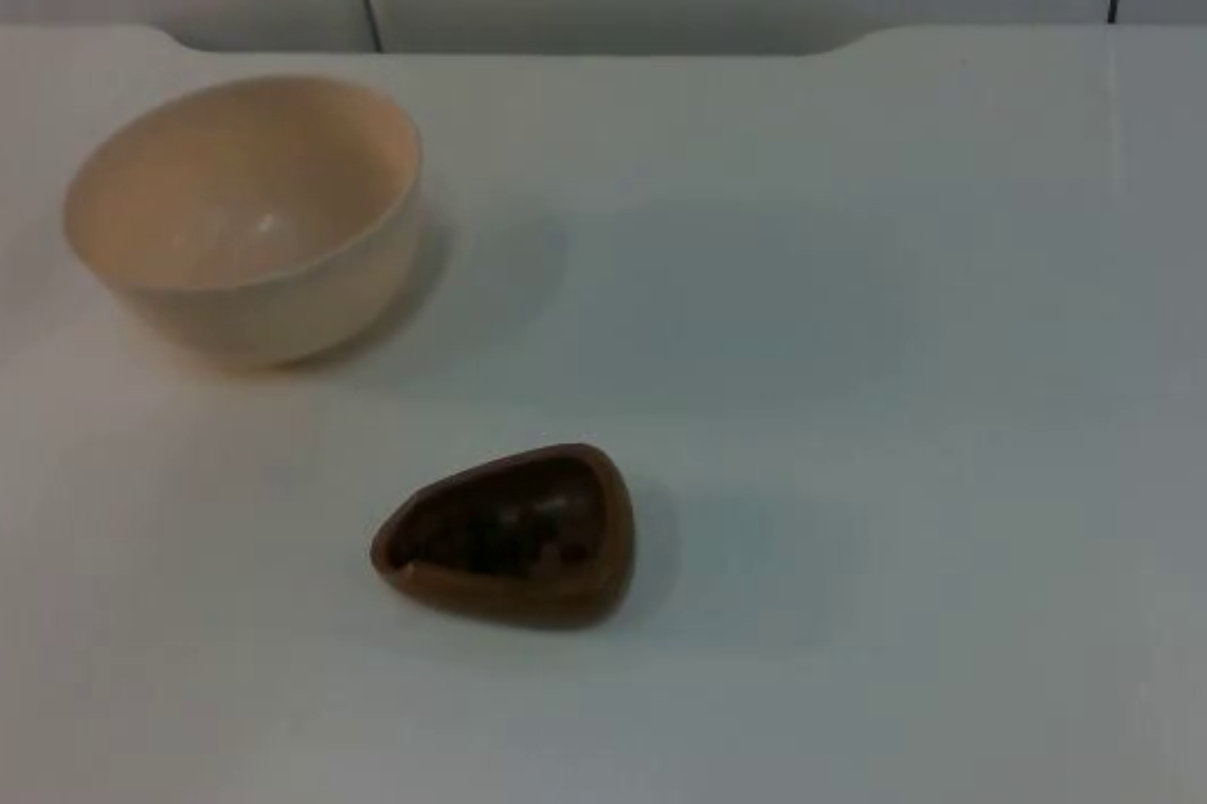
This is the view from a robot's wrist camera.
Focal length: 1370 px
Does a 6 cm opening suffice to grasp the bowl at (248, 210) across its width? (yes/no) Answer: No
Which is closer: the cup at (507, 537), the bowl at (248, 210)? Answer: The cup
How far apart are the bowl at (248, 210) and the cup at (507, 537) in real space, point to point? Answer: Roughly 9.3 in
